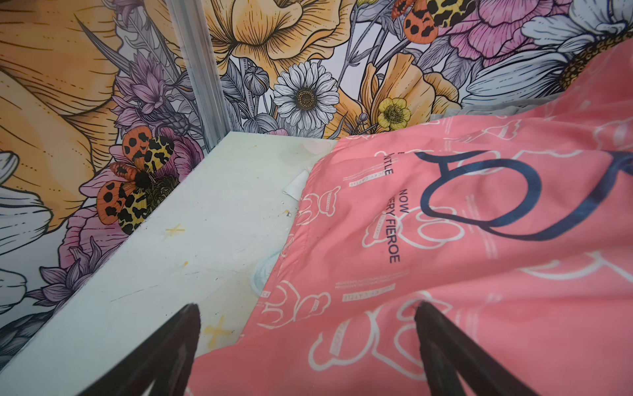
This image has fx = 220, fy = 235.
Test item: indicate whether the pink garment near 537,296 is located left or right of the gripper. right
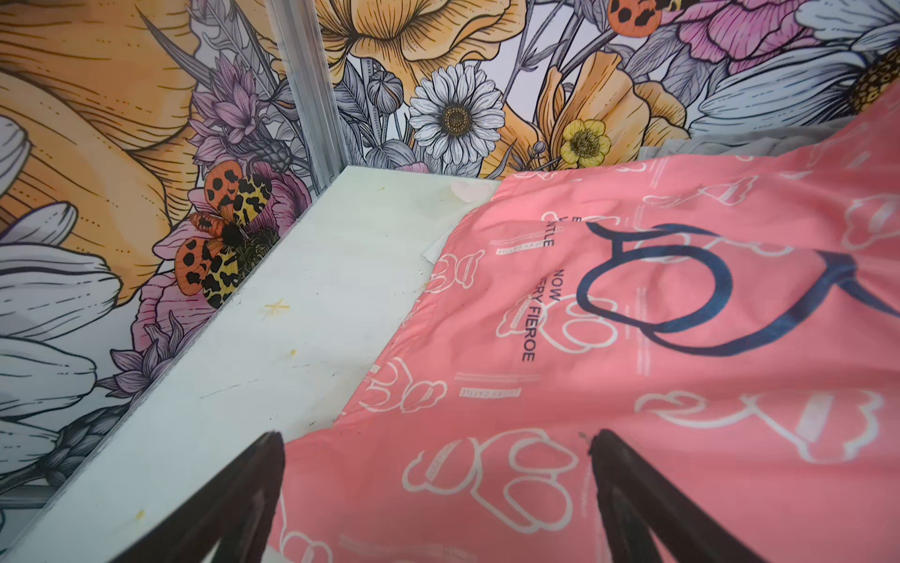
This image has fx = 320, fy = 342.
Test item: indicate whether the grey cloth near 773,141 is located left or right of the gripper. right
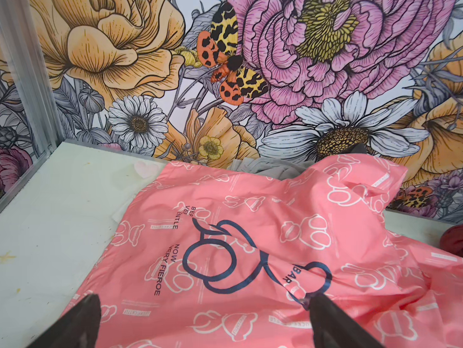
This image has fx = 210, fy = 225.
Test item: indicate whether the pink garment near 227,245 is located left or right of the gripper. right
